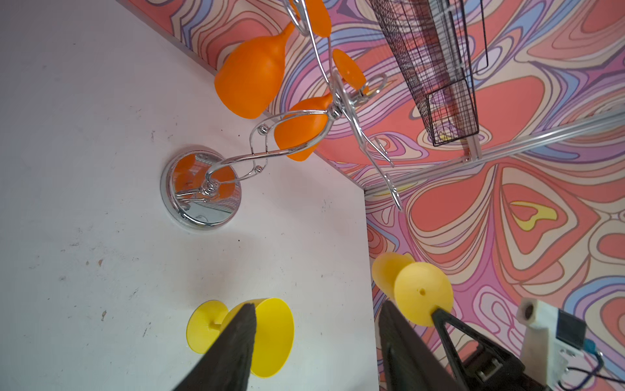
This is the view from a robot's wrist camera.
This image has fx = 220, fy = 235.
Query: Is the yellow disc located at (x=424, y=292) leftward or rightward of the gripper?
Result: right
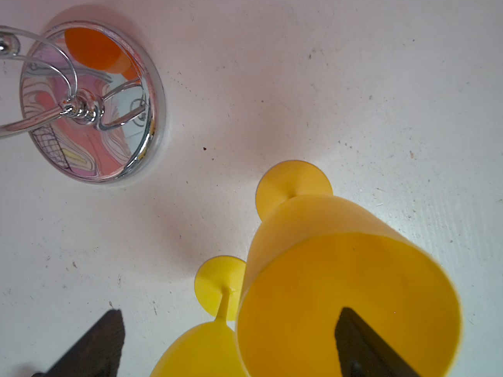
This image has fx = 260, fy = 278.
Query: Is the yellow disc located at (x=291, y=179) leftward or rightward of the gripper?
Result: right
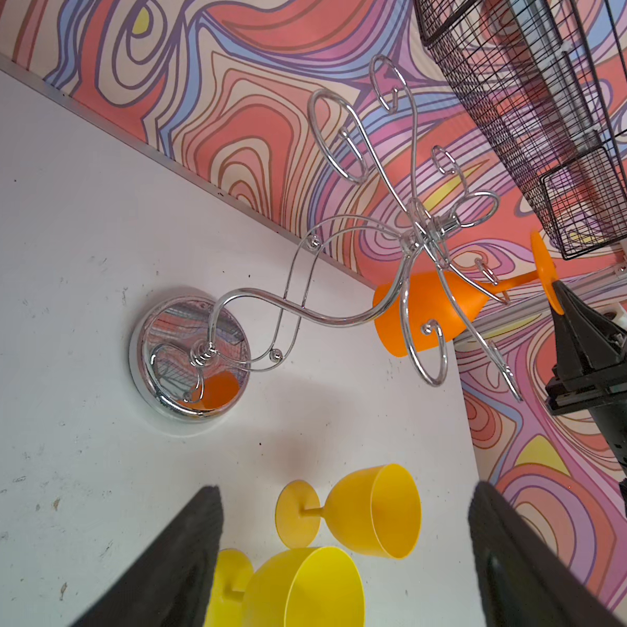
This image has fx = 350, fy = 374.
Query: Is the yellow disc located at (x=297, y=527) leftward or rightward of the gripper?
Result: left
